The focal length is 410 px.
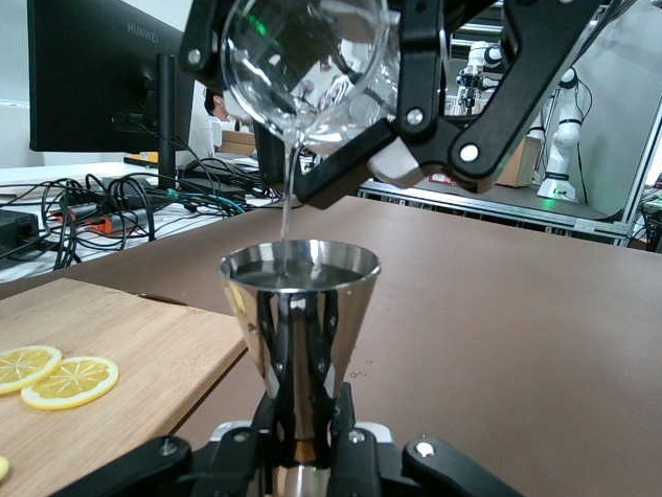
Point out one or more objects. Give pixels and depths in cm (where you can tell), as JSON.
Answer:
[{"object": "clear glass beaker", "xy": [310, 66]}, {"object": "steel cone-shaped jigger", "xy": [296, 311], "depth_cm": 10.0}]

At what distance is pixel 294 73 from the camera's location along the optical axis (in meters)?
0.15

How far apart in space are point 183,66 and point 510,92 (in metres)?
0.13

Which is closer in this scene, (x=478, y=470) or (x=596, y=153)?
(x=478, y=470)

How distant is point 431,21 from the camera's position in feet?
0.46

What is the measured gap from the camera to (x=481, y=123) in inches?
5.71

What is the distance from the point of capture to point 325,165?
173 mm

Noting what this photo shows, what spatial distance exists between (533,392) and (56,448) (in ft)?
1.28

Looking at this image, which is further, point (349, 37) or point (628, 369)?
point (628, 369)

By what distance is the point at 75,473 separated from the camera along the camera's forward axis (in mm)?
221

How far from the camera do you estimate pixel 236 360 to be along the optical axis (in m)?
0.38

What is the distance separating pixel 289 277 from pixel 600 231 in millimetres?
1974

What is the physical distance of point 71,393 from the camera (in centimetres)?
27.6

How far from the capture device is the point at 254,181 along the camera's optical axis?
3.951ft

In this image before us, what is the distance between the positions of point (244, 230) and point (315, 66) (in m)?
0.69

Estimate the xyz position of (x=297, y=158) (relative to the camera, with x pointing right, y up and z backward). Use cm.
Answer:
(-1.4, 3.7, -16.8)

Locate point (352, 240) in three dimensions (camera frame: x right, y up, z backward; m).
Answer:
(0.047, 0.018, -0.865)

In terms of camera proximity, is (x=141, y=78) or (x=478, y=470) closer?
(x=478, y=470)
